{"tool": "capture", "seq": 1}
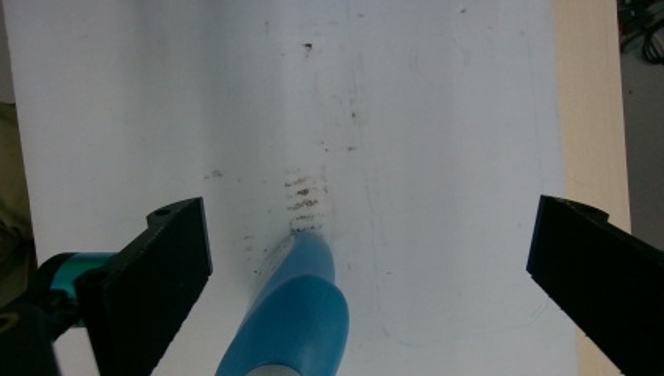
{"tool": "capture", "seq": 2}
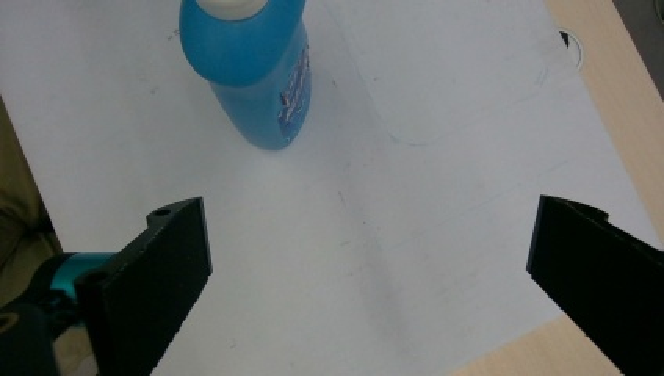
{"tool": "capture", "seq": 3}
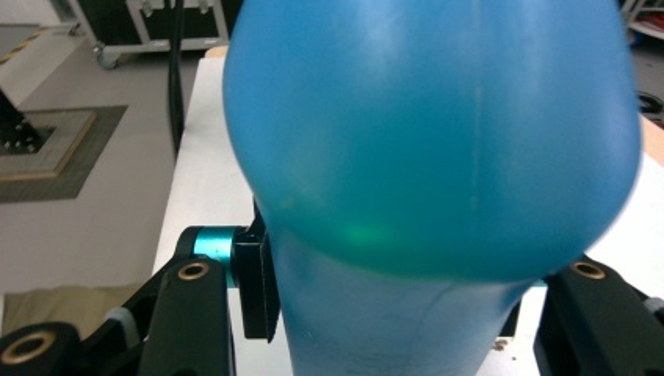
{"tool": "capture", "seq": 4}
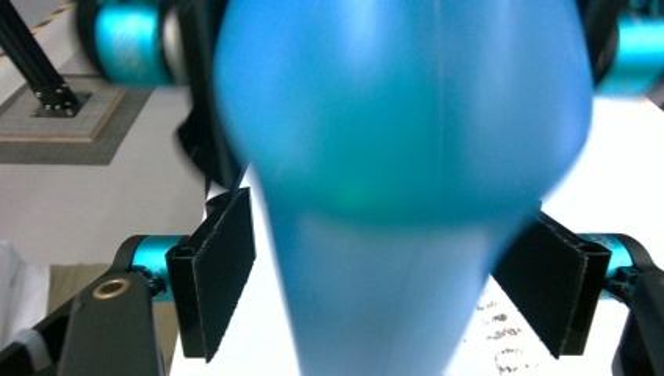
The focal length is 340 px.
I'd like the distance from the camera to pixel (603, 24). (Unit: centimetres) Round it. 5 cm
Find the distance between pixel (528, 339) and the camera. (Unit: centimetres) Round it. 25 cm
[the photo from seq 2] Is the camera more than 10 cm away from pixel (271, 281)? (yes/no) yes
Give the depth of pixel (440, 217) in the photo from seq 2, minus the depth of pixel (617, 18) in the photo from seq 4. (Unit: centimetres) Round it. 26 cm
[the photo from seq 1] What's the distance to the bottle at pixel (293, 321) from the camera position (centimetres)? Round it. 16 cm
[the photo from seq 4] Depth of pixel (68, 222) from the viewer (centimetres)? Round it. 93 cm
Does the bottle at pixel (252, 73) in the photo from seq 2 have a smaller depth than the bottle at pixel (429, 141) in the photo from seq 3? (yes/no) no
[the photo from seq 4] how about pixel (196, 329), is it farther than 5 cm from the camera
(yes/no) yes
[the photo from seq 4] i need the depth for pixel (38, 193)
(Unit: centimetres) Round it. 99 cm
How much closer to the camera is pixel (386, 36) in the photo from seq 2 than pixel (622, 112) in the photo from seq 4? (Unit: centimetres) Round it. 11 cm
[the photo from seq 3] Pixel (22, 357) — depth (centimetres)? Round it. 5 cm
